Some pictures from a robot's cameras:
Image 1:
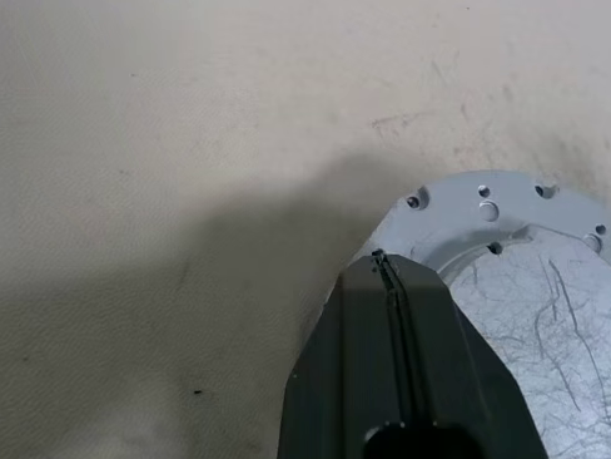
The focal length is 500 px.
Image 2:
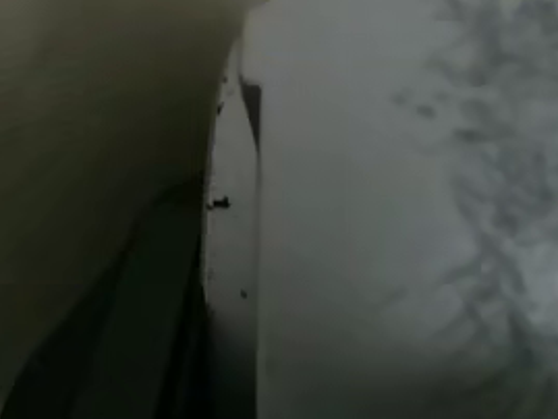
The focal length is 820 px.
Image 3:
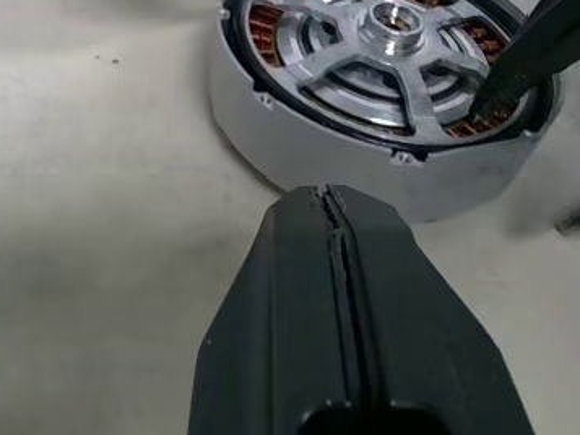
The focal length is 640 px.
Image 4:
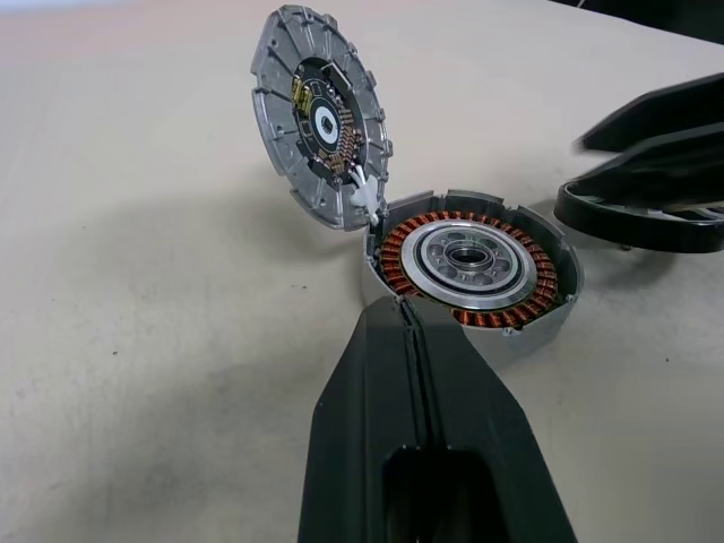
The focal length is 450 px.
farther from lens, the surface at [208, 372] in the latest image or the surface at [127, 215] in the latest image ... surface at [127, 215] in the latest image
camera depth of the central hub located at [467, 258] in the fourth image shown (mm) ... 195
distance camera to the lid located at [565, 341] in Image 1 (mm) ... 99
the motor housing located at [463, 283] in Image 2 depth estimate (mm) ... 58
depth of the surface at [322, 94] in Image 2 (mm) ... 62
